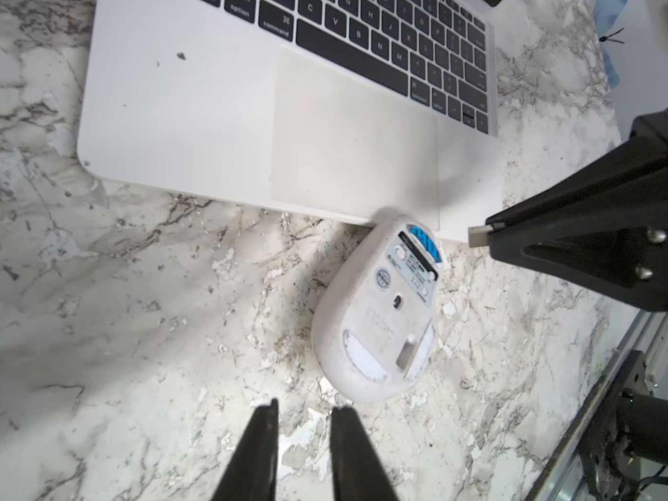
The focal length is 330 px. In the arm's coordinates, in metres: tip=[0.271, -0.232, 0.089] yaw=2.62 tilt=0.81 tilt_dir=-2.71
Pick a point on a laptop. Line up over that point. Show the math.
Laptop: at (291, 69)
Spot straight below the gripper: (222, 370)
Error right in the picture ≈ 0.031 m
Error up in the picture ≈ 0.156 m
Picture right, in the arm's axes = (cos(yaw), sin(yaw)) = (cos(2.62), sin(2.62)) = (-0.867, 0.498)
Picture up, in the arm's axes = (-sin(yaw), cos(yaw)) = (-0.498, -0.867)
Move = error right × picture right + error up × picture up = 0.031 × (-0.867, 0.498) + 0.156 × (-0.498, -0.867) = (-0.105, -0.120) m
Goal = tip + move = (0.271, -0.232) + (-0.105, -0.120) = (0.166, -0.352) m
Distance to move = √((-0.105)² + (-0.120)²) = 0.159 m
Lined up before the move (within 0.02 m)? 0.159 ≥ 0.02, so no
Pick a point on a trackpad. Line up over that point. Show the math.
Trackpad: at (355, 142)
Spot straight below the gripper: (222, 370)
Error right in the picture ≈ 0.079 m
Error up in the picture ≈ 0.126 m
Picture right, in the arm's axes = (cos(yaw), sin(yaw)) = (cos(2.62), sin(2.62)) = (-0.867, 0.498)
Picture up, in the arm's axes = (-sin(yaw), cos(yaw)) = (-0.498, -0.867)
Move = error right × picture right + error up × picture up = 0.079 × (-0.867, 0.498) + 0.126 × (-0.498, -0.867) = (-0.131, -0.070) m
Goal = tip + move = (0.271, -0.232) + (-0.131, -0.070) = (0.140, -0.302) m
Distance to move = √((-0.131)² + (-0.070)²) = 0.149 m
Lined up before the move (within 0.02 m)? 0.149 ≥ 0.02, so no
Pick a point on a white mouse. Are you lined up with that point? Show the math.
White mouse: at (375, 313)
Spot straight below the gripper: (222, 370)
Error right in the picture ≈ 0.067 m
Error up in the picture ≈ 0.026 m
Picture right, in the arm's axes = (cos(yaw), sin(yaw)) = (cos(2.62), sin(2.62)) = (-0.867, 0.498)
Picture up, in the arm's axes = (-sin(yaw), cos(yaw)) = (-0.498, -0.867)
Move = error right × picture right + error up × picture up = 0.067 × (-0.867, 0.498) + 0.026 × (-0.498, -0.867) = (-0.071, 0.011) m
Goal = tip + move = (0.271, -0.232) + (-0.071, 0.011) = (0.200, -0.221) m
Distance to move = √((-0.071)² + 0.011²) = 0.072 m
Lined up (within 0.02 m)? 0.072 ≥ 0.02, so no
